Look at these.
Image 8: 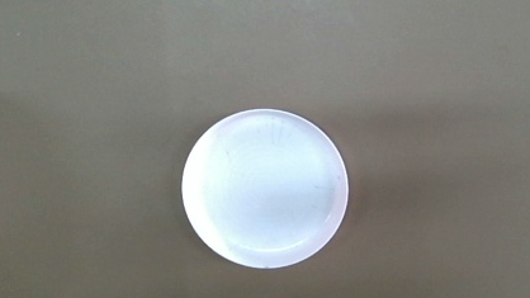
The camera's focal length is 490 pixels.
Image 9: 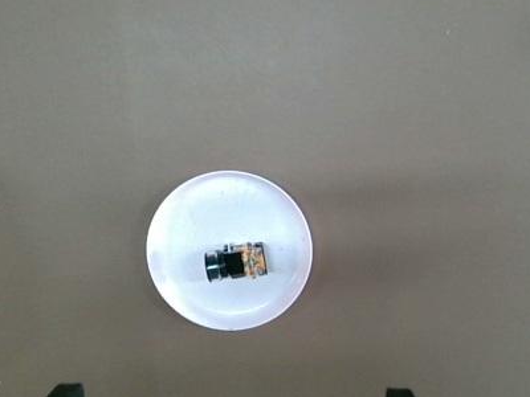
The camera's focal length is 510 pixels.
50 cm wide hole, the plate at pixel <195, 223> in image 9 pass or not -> yep
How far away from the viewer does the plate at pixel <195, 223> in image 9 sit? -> 58.1 cm
